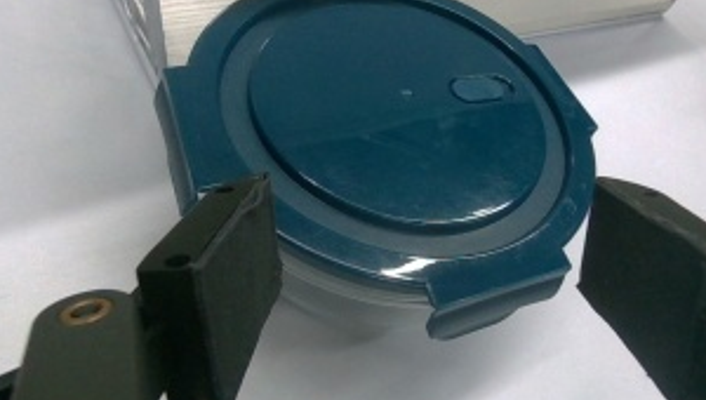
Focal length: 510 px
- Assess if the lidded round container at [382, 154] is at a larger distance from the camera than the spot at pixel [215, 248]. Reply YES or NO.
- YES
- Depth reading at the spot at pixel [533, 398] in cm? No need to be exact.
- ~19 cm
- What is the depth value of the spot at pixel [349, 365] in cm? No need to be exact.
- ~19 cm
